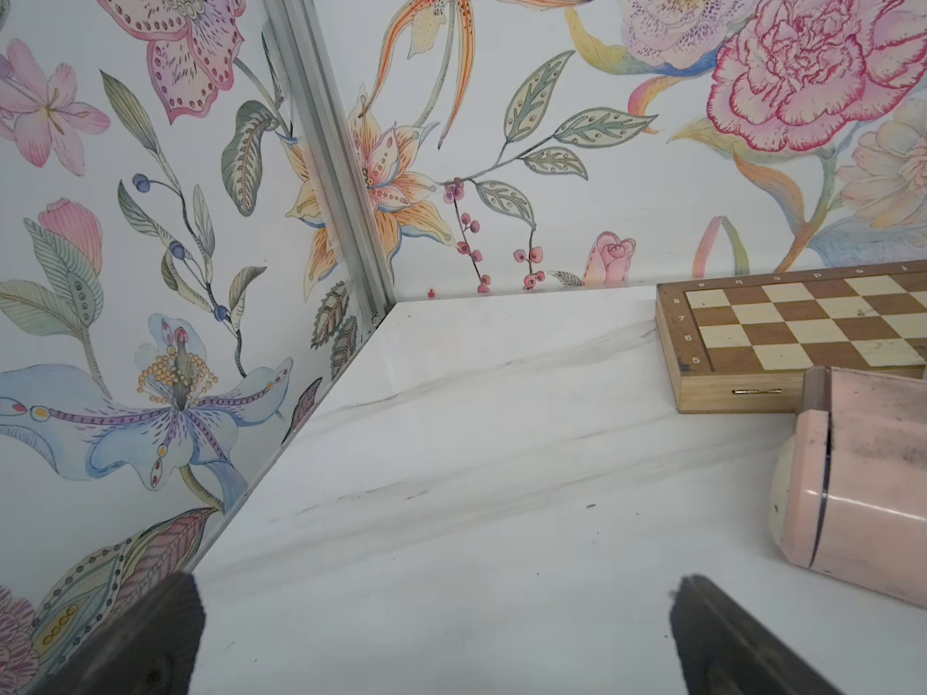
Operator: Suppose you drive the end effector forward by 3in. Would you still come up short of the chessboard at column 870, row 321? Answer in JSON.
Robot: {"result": true}
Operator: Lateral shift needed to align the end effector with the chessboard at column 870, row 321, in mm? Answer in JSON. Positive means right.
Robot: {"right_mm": 260}
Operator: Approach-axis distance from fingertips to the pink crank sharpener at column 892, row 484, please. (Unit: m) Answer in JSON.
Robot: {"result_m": 0.072}
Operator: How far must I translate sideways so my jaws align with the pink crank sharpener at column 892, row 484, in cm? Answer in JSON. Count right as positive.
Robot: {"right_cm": 16.8}
